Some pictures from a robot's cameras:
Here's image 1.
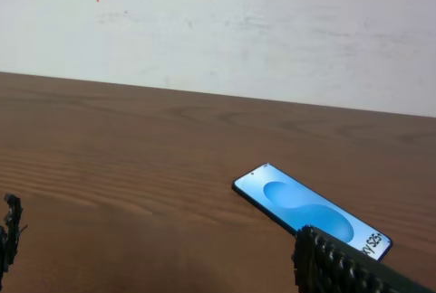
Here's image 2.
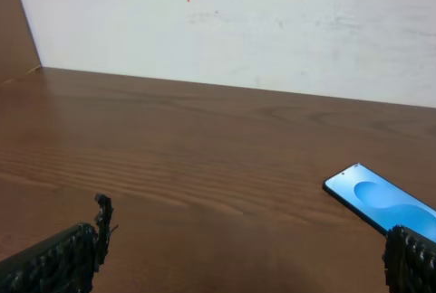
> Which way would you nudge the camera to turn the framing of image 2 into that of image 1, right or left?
Right
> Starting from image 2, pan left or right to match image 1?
Right
